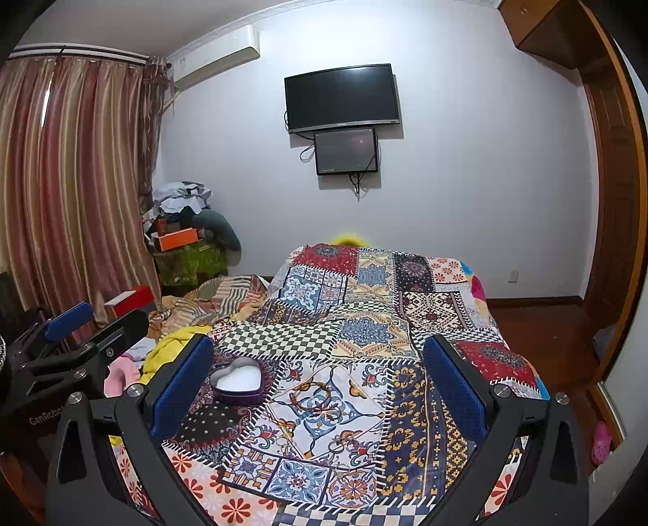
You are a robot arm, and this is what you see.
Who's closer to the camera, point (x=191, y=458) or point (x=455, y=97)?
Point (x=191, y=458)

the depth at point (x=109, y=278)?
137.2 centimeters

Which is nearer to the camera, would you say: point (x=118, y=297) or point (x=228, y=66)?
Point (x=118, y=297)

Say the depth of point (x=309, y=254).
99.0 centimeters

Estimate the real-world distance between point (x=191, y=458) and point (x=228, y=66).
232.0 centimeters

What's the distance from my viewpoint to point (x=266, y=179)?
170.2 centimeters

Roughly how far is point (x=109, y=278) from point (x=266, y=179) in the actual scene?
140.1 centimeters

